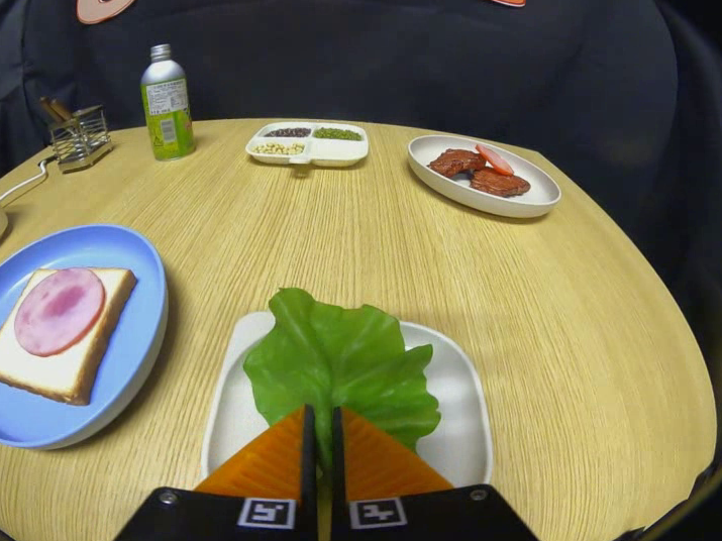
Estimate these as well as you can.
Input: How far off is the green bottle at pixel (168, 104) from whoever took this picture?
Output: I'd estimate 0.325 m.
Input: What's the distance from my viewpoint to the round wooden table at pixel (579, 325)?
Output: 0.226 m, roughly.
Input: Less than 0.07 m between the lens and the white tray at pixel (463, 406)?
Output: No
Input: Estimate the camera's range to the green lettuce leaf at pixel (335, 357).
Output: Roughly 0.155 m from the viewpoint.
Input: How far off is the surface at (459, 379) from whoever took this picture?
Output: About 0.169 m from the camera.
